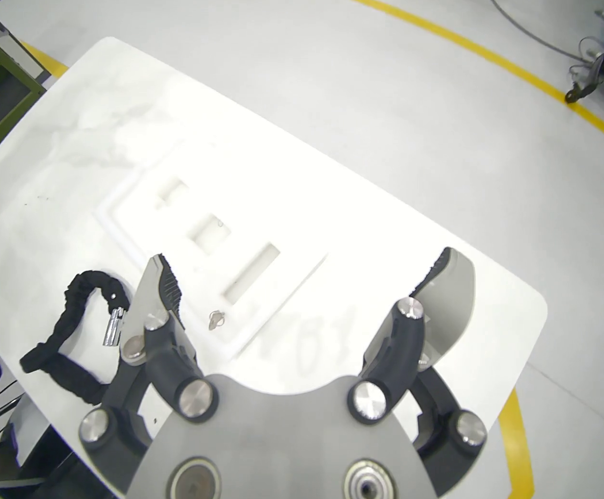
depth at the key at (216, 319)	34 centimetres
